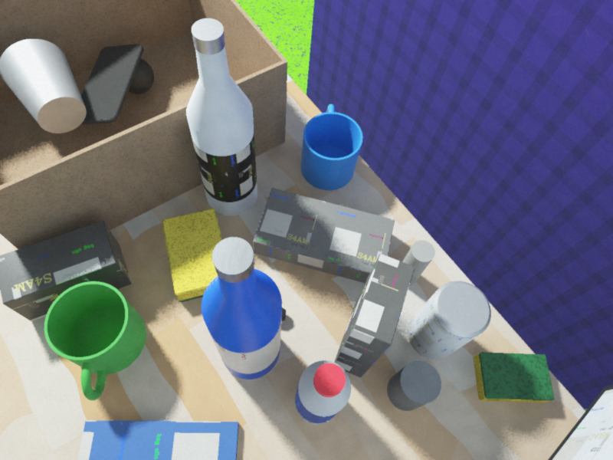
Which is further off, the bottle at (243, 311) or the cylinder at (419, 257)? cylinder
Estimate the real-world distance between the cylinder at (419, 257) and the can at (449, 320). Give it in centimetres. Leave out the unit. 9.7
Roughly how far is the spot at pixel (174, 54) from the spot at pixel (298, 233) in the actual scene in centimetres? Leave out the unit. 42.2
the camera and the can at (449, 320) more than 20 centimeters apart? yes
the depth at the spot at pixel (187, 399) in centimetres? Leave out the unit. 58.7
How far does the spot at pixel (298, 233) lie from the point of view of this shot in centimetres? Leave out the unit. 65.5
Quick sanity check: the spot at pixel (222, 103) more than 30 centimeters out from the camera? yes
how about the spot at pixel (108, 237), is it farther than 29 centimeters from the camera yes
